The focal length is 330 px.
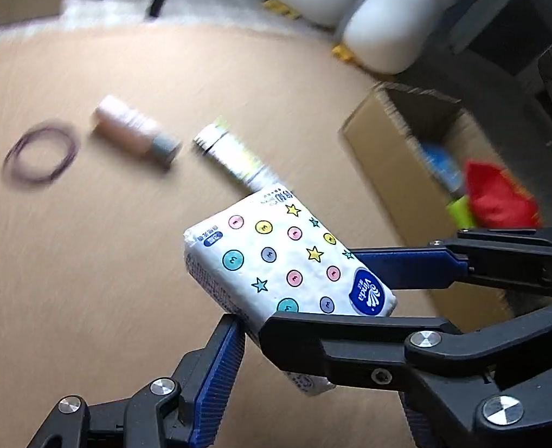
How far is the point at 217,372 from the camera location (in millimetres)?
88

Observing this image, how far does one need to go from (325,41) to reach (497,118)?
52.8 cm

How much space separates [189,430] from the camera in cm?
6.7

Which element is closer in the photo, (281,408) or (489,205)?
(281,408)

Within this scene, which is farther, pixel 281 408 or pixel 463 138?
pixel 463 138

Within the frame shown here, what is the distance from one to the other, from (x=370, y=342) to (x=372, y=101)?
27.6cm

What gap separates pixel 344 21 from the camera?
1.446 feet

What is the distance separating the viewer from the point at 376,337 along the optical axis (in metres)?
0.081

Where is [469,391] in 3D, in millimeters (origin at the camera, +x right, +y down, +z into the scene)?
(40, 36, 56)

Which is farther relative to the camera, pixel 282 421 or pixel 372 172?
pixel 372 172

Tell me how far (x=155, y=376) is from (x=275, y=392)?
75 millimetres

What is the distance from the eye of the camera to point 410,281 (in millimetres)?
139

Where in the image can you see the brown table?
(15, 298)

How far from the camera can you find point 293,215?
0.130 meters

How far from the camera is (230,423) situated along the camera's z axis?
0.565ft

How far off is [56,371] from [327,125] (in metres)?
0.331

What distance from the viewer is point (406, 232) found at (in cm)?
29.6

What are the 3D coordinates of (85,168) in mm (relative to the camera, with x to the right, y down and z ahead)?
(-143, -42, 220)
